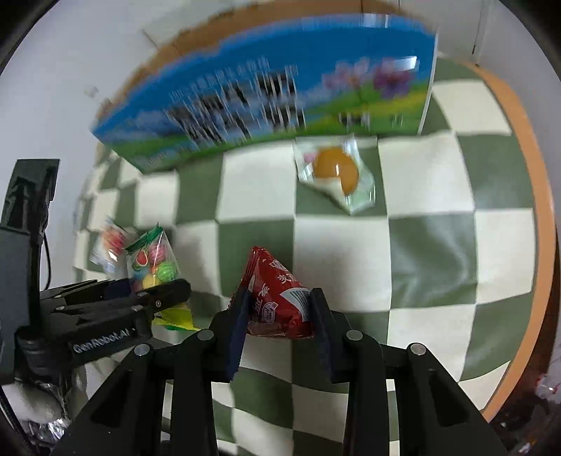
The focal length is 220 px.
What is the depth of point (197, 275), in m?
0.218
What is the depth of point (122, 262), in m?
0.252
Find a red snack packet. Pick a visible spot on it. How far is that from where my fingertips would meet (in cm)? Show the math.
Where the fingertips would meet: at (280, 296), depth ≈ 12.9 cm
Red snack packet: at (279, 310), depth ≈ 10.1 cm
Ahead = object depth - fingertip depth = 10.1 - 12.9 = -2.8 cm
Right of the fingertips ≈ -0.1 cm
Down from the fingertips ≈ -0.1 cm
Straight-line distance = √(ahead² + right² + down²) = √((-2.8)² + (-0.1)² + (-0.1)²) = 2.8 cm
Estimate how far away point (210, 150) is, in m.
0.215
